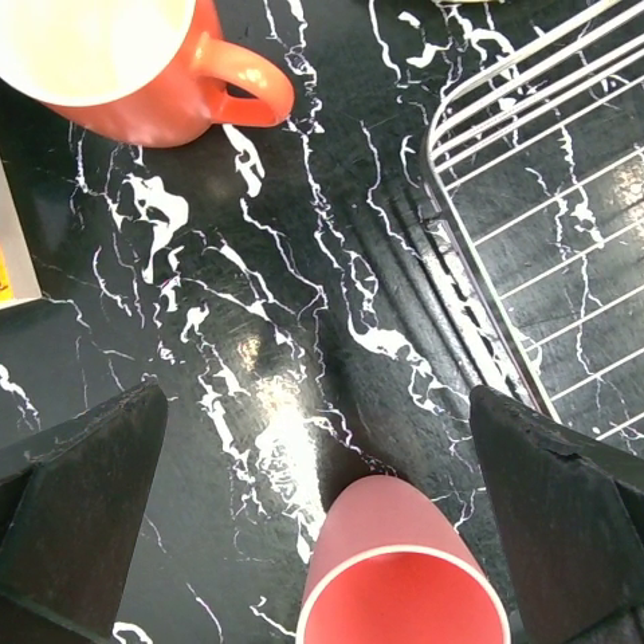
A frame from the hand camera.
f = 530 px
To center the gripper on the cup @ (114, 47), go left or right?
A: right
B: left
Answer: B
tcp to the cup @ (114, 47) along the approach axis, how far
A: 19.1 cm
B: 9.3 cm
C: 4.5 cm
Answer: A
